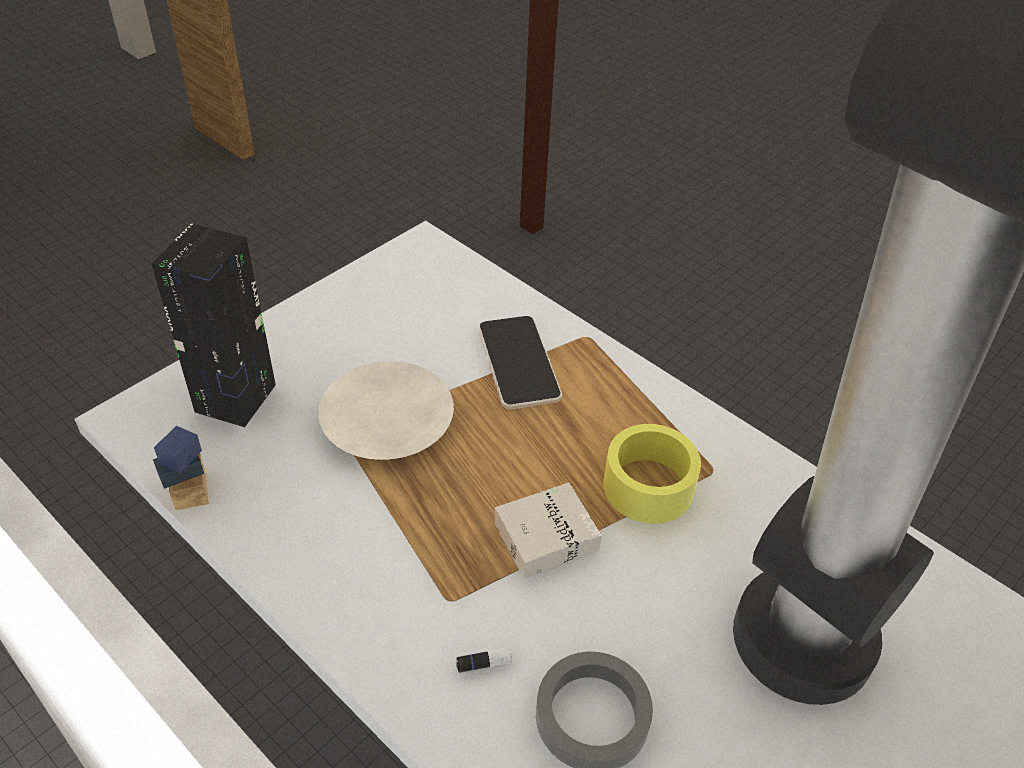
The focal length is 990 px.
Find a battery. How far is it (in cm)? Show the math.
Position in the image: (483, 660)
Endpoints: (456, 665), (510, 655)
Size in pixels = sqrt((510 - 456)^2 + (665 - 655)^2) = 55 px
True size: about 5.0 cm
Distance = focal length * true size / size in pixels = 990 * 5.0 / 55 = 90.0 cm
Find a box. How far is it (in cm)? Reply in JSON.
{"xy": [216, 322], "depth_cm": 99.7}
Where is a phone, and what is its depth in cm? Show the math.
Position in the image: (519, 362)
Endpoints: (491, 371), (546, 353)
Size in pixels = sqrt((546 - 491)^2 + (371 - 353)^2) = 58 px
True size: about 7.2 cm
Distance = focal length * true size / size in pixels = 990 * 7.2 / 58 = 122.9 cm
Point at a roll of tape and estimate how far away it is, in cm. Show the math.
Position in the image: (606, 672)
Endpoints: (536, 709), (652, 709)
Size in pixels = 652 - 536 = 116 px
True size: about 10.2 cm
Distance = focal length * true size / size in pixels = 990 * 10.2 / 116 = 87.1 cm
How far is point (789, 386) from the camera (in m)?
2.199
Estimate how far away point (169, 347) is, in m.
2.224
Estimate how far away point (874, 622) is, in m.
0.795
